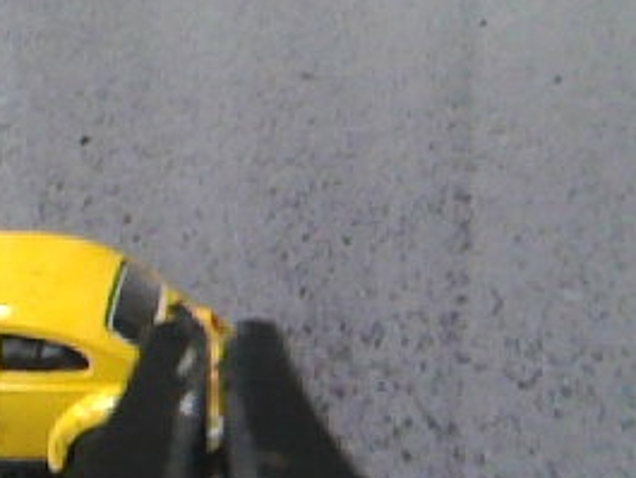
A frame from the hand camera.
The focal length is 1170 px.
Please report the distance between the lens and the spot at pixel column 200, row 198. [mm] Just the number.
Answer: 352
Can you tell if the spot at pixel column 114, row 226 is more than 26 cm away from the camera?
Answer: Yes.
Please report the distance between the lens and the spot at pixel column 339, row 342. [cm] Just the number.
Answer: 29.2
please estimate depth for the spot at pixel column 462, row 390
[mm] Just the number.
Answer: 277
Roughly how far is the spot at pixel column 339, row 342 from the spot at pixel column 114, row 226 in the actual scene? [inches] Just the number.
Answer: 3.3
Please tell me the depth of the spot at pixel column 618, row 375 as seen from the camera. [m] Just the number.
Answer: 0.283
